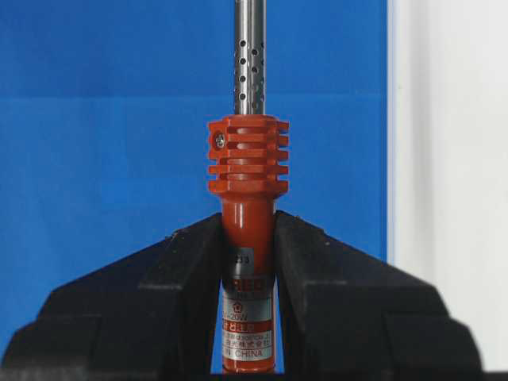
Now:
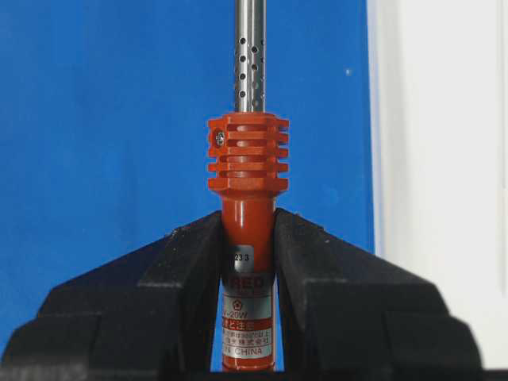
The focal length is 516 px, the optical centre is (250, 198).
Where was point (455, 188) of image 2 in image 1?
out of view
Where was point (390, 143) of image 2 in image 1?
out of view
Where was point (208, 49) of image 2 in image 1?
out of view
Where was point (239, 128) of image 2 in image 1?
moved
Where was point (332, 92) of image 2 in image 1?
out of view
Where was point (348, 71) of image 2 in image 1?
out of view
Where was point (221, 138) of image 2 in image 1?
moved
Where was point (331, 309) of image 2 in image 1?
on the gripper
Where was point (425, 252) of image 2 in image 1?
[417, 11]
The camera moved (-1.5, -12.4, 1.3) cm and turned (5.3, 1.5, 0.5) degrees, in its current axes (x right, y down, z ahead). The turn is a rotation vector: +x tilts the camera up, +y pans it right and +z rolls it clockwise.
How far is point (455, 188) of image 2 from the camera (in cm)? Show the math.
Same point in image 1: out of view, so can't triangulate
Depth ≈ 33.1 cm
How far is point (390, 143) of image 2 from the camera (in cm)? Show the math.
Same point in image 1: out of view, so can't triangulate
Depth ≈ 32.3 cm
